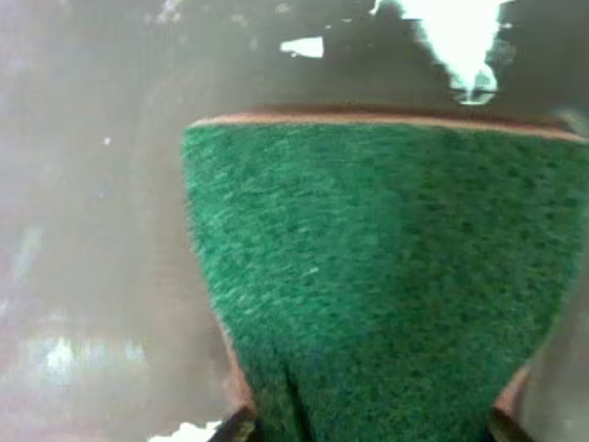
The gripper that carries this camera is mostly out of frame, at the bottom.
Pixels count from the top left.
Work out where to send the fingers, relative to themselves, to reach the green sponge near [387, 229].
Head 3 mm right, 38 mm up and 1 mm forward.

